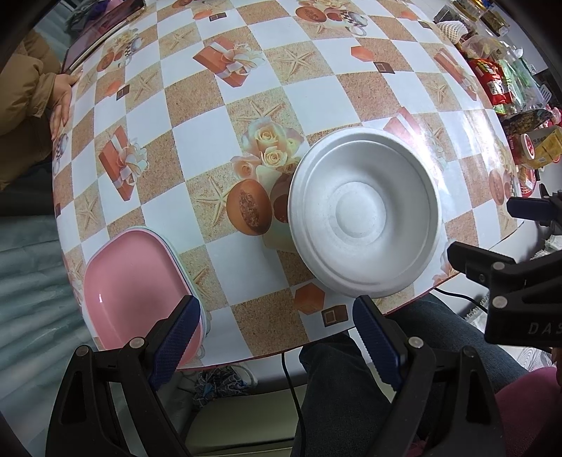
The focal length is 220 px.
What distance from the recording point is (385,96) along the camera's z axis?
0.617ft

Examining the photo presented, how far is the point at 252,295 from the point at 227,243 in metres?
0.057

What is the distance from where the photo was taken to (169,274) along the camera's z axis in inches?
7.41

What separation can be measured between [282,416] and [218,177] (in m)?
0.766

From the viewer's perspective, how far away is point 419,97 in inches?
7.30

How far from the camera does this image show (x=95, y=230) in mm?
210

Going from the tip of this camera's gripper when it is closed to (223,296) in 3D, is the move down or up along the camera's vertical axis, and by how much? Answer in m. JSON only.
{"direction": "down", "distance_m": 0.023}

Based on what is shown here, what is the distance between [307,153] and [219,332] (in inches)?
7.63

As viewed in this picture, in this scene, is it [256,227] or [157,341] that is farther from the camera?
[256,227]

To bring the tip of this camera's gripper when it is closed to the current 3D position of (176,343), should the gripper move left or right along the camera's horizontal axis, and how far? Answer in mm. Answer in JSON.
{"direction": "left", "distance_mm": 44}

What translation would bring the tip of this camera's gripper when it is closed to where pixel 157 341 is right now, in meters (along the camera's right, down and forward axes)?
(-0.047, 0.006, -0.060)

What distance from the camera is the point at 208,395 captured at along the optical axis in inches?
28.37

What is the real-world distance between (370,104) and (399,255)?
0.541 feet

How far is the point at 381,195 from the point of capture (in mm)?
195

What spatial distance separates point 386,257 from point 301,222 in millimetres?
95

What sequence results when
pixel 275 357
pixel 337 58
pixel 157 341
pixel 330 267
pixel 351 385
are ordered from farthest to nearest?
pixel 275 357 → pixel 351 385 → pixel 337 58 → pixel 330 267 → pixel 157 341

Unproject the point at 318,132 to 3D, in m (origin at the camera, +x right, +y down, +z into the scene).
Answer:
(0.043, -0.107, 0.196)

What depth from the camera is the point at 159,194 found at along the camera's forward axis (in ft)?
0.673

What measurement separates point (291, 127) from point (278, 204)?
0.080m

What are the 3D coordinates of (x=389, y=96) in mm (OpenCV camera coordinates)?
(133, -168, 188)

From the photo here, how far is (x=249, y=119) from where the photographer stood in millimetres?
197

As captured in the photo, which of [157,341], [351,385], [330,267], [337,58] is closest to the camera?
[157,341]

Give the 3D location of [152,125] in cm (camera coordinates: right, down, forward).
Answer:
(-14.4, -13.3, 19.8)

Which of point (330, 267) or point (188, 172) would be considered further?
point (188, 172)

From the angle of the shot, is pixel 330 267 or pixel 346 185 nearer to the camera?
pixel 330 267

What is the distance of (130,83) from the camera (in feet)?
0.635

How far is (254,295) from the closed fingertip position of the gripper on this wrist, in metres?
0.083
